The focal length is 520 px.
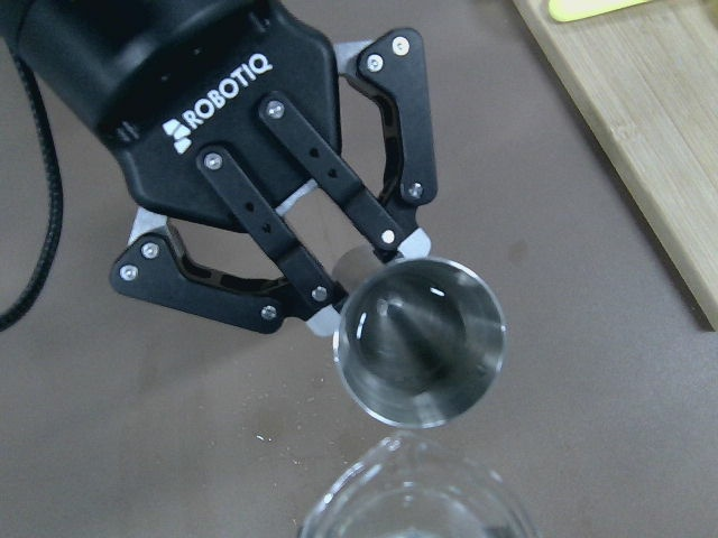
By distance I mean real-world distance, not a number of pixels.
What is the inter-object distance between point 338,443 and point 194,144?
23.9 cm

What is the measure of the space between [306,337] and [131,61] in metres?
0.24

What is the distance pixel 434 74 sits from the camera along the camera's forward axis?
0.38 metres

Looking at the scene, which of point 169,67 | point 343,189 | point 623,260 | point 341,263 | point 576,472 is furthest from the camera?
point 623,260

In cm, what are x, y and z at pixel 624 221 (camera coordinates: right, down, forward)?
(17.9, -3.1, 35.2)

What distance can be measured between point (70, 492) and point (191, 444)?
86mm

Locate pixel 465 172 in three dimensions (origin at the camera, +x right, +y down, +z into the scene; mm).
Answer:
(74, -67, 364)

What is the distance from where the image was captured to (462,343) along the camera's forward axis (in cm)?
14.9

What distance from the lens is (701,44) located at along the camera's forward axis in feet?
1.15

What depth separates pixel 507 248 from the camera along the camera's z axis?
0.35m

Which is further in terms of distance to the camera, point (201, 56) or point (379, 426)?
point (379, 426)

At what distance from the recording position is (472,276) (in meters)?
0.13

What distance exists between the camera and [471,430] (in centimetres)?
33.3

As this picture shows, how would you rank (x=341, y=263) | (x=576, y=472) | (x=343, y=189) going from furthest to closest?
(x=576, y=472) > (x=341, y=263) > (x=343, y=189)

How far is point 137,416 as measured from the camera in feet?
1.14

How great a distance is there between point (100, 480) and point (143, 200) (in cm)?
26.7

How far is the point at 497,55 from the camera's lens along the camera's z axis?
0.38 m

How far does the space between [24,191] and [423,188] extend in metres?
0.34

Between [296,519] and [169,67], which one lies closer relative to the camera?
[169,67]

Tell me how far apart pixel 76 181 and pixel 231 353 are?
6.89 inches

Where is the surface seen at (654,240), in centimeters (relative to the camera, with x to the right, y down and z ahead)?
(19.8, -1.8, 34.8)

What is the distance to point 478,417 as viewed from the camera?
334 millimetres

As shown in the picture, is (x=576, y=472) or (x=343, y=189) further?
(x=576, y=472)
